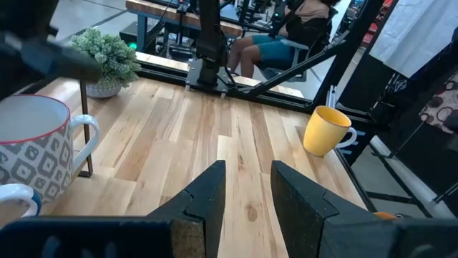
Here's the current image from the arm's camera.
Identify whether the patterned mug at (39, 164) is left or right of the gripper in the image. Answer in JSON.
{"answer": "left"}
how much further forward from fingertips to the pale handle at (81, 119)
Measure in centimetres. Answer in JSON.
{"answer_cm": 15.3}
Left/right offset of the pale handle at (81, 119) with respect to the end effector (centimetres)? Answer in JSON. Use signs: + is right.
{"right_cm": -18.0}
